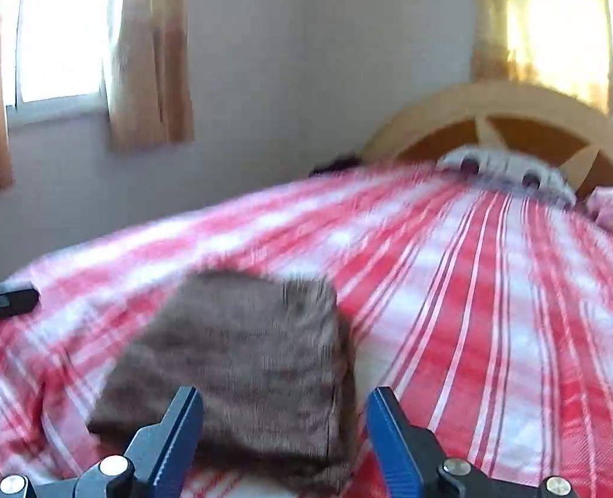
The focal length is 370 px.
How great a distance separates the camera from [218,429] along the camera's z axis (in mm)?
220

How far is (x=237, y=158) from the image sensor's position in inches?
74.39

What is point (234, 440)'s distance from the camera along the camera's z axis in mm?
215

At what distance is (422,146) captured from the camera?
72.98 inches

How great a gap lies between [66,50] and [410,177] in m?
1.489

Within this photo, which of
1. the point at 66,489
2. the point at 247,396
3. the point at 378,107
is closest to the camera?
the point at 66,489

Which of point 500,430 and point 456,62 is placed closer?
point 500,430

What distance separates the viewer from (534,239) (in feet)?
2.595

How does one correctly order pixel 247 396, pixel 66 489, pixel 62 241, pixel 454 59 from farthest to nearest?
pixel 454 59, pixel 62 241, pixel 247 396, pixel 66 489

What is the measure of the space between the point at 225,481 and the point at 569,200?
1566 mm

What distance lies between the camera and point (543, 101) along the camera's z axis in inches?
55.16

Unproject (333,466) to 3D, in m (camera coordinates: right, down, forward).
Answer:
(0.020, 0.140, 0.205)

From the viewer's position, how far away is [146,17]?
3.727ft

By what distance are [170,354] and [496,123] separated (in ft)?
6.054

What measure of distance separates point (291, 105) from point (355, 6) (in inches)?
30.42

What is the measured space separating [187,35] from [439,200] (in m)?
1.312

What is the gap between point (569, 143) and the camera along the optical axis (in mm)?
1386

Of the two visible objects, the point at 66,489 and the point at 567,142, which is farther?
the point at 567,142

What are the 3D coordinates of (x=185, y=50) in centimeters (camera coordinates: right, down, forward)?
(-50.4, -88.8, 136.7)

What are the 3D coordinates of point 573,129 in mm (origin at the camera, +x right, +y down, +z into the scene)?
(1289, -627, 1349)

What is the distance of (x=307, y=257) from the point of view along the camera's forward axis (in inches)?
23.34

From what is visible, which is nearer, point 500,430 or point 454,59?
point 500,430

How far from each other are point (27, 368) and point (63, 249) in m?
1.105
